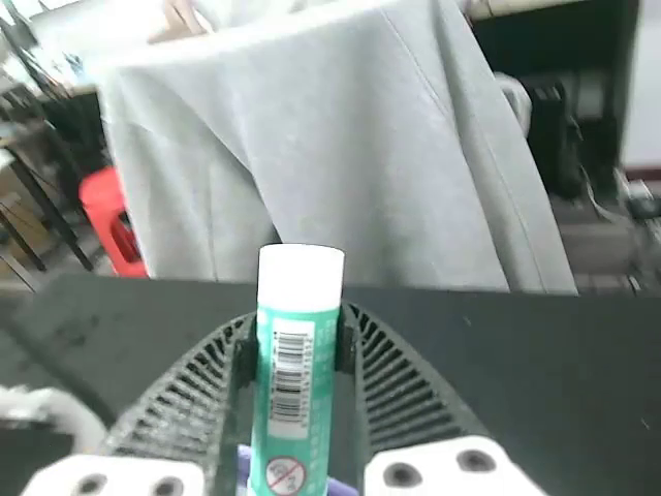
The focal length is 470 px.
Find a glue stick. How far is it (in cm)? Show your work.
Pixel: (298, 273)
Endpoints: (257, 368), (334, 373)
Apparent span = sqrt((334 - 257)**2 + (373 - 368)**2) = 77 px
Real span ~ 2.1 cm
Depth = focal length * real span / apparent span = 470 * 2.1 / 77 = 12.8 cm
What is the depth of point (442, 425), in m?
0.089
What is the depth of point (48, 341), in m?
0.581
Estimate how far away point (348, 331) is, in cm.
12.5
